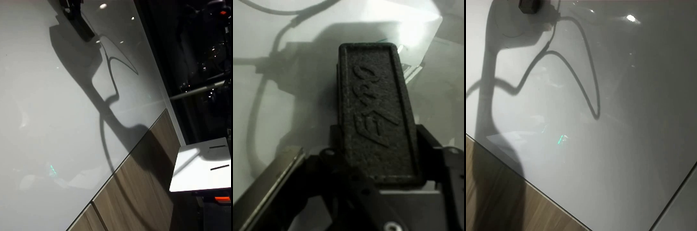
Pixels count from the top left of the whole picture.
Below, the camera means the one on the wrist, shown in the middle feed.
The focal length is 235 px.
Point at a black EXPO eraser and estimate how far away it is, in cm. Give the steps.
Position in the image: (374, 112)
Opposite edges: (338, 123), (411, 110)
Size in the image = √((411 - 338)² + (123 - 110)²) = 74 px
True size ≈ 4.8 cm
Distance = focal length × true size / size in the image = 235 × 4.8 / 74 = 15.2 cm
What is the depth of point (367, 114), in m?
0.149
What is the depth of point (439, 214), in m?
0.084
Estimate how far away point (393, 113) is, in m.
0.152
